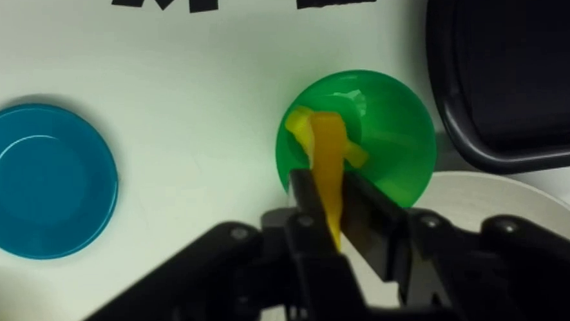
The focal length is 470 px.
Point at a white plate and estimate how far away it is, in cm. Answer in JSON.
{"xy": [515, 201], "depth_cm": 29.3}
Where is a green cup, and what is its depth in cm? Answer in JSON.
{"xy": [392, 121], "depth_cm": 25.2}
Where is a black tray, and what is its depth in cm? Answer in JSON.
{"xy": [547, 50], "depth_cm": 29.6}
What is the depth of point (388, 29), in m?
0.296
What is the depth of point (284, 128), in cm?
23.1
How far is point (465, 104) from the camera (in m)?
0.275
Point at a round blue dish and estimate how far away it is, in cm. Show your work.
Position in the image: (38, 181)
Endpoints: (38, 104), (38, 259)
Apparent span = 259 - 104 = 155 px
Actual span ≈ 9.8 cm
Depth = focal length · actual span / apparent span = 470 · 9.8 / 155 = 29.7 cm
